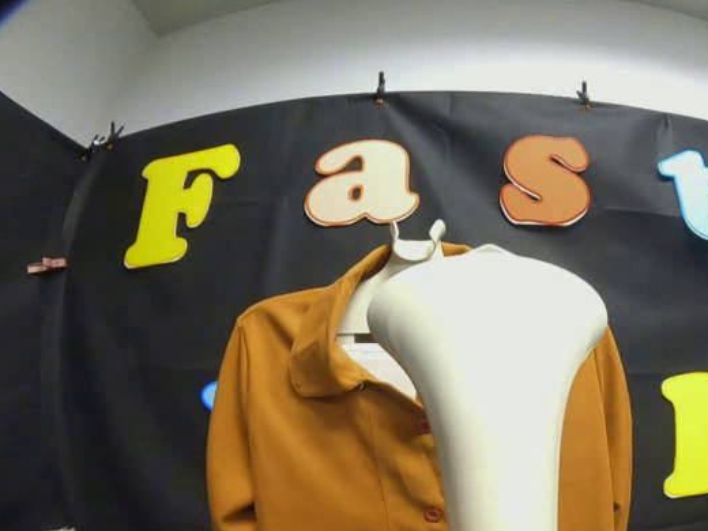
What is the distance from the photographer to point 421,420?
0.38 m

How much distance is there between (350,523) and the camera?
0.35 m

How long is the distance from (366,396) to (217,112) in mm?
1069

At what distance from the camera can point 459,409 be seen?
0.402ft

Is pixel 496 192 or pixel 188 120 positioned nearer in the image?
pixel 496 192

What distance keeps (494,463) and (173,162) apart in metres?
1.19

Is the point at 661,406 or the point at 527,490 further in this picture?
the point at 661,406

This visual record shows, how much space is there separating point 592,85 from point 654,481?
1196 millimetres

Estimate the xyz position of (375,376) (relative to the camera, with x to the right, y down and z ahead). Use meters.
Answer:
(0.018, 0.117, 0.405)

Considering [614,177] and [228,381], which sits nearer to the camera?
[228,381]

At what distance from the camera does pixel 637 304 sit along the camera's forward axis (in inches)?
31.85

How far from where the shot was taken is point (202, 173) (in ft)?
3.50

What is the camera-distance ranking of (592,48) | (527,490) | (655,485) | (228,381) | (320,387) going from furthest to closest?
(592,48)
(655,485)
(228,381)
(320,387)
(527,490)

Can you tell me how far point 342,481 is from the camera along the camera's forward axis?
0.38 meters

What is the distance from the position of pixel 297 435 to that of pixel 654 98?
1307mm

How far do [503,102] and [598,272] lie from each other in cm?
55.5

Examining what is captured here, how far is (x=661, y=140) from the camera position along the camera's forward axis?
0.94 metres

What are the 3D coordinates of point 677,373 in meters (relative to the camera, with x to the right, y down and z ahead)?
(0.682, 0.246, 0.739)

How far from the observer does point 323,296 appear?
0.46 meters

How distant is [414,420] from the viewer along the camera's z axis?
382 mm

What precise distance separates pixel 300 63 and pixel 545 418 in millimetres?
1337

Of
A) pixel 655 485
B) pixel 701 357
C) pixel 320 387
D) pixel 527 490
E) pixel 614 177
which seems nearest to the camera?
pixel 527 490

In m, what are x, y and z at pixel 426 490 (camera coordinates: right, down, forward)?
(0.055, 0.232, 0.352)
